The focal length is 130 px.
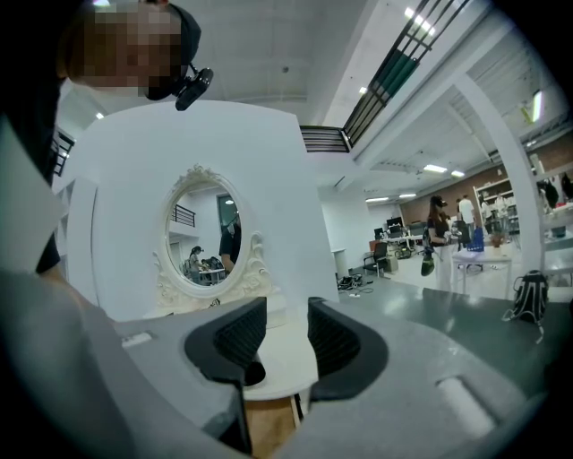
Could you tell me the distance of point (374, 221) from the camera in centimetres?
460.8

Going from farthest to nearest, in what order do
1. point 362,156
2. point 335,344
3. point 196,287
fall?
point 362,156
point 196,287
point 335,344

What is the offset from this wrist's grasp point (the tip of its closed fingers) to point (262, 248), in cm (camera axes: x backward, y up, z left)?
(-56.3, -4.4, 11.8)

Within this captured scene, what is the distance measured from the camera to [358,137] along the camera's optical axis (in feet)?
8.546

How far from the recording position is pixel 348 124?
2.754m

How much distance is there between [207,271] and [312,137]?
336.4 cm

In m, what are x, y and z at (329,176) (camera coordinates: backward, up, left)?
(-3.077, 1.297, -1.007)

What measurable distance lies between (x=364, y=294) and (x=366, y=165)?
2.688m

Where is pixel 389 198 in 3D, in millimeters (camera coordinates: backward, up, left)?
(-4504, 1215, -3983)

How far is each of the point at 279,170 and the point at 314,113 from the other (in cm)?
504.3

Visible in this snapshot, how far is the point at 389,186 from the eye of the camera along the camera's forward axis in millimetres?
4270

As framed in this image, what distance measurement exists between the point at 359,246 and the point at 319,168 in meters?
2.696

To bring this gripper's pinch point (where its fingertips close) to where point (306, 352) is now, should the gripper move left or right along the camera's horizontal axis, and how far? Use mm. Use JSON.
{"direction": "right", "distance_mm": 65}

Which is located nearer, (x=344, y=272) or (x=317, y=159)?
(x=317, y=159)

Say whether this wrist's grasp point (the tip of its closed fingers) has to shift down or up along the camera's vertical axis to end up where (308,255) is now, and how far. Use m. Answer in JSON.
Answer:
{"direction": "down", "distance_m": 0.085}

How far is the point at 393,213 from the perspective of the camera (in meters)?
4.827

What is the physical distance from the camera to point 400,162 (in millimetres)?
2830

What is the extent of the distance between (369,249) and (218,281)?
4487 millimetres

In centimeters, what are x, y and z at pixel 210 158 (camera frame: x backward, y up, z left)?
(-69.7, 43.2, 46.5)

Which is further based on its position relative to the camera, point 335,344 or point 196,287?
point 196,287

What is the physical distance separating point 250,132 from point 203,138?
0.317 meters

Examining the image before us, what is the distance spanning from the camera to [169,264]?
585 mm

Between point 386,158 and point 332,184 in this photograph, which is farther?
point 332,184

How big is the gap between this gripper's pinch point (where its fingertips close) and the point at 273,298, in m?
0.586

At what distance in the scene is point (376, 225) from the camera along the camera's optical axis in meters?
4.596

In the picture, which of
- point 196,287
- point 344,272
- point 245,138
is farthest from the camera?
point 344,272

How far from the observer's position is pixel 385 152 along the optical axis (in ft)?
7.134
